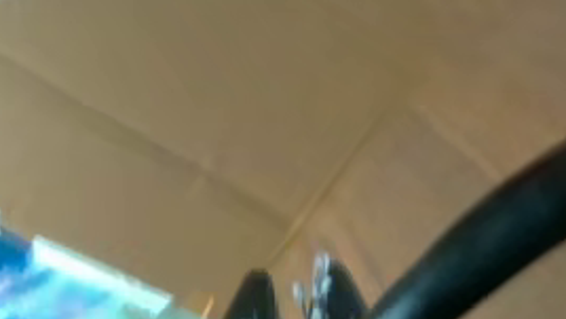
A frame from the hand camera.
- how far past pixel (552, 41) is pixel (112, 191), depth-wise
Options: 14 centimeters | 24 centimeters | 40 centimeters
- 14 centimeters
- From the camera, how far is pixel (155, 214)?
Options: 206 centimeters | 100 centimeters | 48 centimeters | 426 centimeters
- 100 centimeters
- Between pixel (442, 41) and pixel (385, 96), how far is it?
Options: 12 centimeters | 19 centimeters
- 12 centimeters
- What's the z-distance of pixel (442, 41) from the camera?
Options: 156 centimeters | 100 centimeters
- 100 centimeters
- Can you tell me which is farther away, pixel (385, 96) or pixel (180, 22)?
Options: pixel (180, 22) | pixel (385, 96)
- pixel (385, 96)
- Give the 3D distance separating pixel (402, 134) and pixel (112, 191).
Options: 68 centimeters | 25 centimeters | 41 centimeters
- 41 centimeters
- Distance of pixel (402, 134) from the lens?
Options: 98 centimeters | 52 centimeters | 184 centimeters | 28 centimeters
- 98 centimeters
